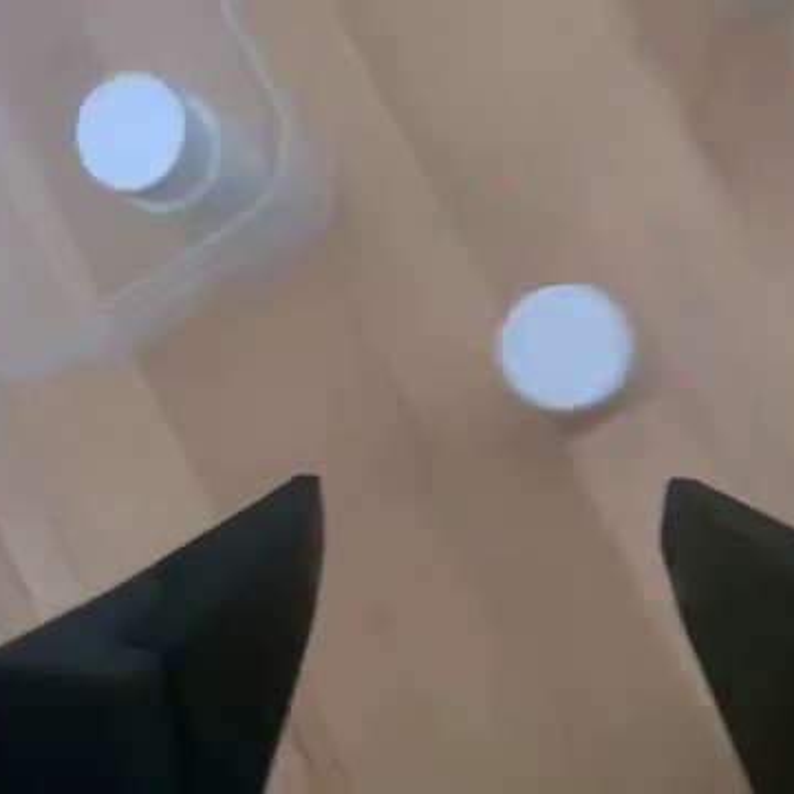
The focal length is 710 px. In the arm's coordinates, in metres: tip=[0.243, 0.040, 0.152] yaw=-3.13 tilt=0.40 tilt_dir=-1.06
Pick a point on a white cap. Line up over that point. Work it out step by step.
White cap: at (567, 334)
Where the gripper would land: (550, 433)
Gap right in the picture ≈ 0.007 m
Gap up in the picture ≈ 0.035 m
Picture right, in the arm's axes = (cos(yaw), sin(yaw)) = (cos(-3.13), sin(-3.13)) = (-1.000, -0.012)
Picture up, in the arm's axes = (-sin(yaw), cos(yaw)) = (0.012, -1.000)
Move = gap right × picture right + gap up × picture up = 0.007 × (-1.000, -0.012) + 0.035 × (0.012, -1.000) = (-0.007, -0.035) m
Target = tip + move = (0.243, 0.040) + (-0.007, -0.035) = (0.236, 0.005) m
Distance to move = √((-0.007)² + (-0.035)²) = 0.036 m
Already lined up (within 0.02 m)? 0.036 ≥ 0.02, so no
